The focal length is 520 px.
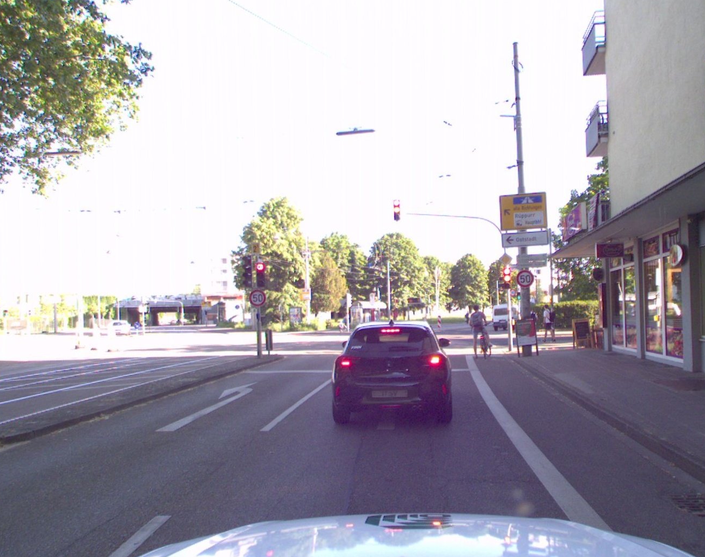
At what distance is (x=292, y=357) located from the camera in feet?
63.3

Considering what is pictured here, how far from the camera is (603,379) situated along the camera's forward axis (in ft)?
31.7

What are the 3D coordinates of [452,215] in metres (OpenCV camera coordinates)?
(4.09, -2.45, 20.73)

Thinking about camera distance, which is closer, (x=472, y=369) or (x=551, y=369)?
(x=551, y=369)

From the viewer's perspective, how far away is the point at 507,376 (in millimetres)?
12057

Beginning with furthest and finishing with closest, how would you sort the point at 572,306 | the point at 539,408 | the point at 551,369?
the point at 572,306 → the point at 551,369 → the point at 539,408

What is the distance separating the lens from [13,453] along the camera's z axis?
6.27m

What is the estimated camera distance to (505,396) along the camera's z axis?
9102 mm

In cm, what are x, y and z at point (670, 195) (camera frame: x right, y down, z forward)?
(530, -137, 833)

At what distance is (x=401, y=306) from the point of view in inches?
2992

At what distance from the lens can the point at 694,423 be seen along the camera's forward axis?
5.79m

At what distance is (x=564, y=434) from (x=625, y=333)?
978 centimetres

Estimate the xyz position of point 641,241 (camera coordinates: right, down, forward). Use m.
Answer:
(7.57, -0.95, 13.05)

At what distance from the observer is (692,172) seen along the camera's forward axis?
22.3 ft

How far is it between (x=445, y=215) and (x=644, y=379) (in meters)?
12.6

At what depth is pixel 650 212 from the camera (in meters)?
9.95

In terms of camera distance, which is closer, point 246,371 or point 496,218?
point 246,371

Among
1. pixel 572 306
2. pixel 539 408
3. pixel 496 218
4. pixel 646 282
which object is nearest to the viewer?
pixel 539 408

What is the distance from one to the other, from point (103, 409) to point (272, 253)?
55.8m

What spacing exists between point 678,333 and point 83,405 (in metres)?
11.7

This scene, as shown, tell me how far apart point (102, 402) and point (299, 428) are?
12.8 ft

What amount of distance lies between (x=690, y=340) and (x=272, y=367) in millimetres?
10998

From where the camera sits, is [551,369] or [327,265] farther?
[327,265]
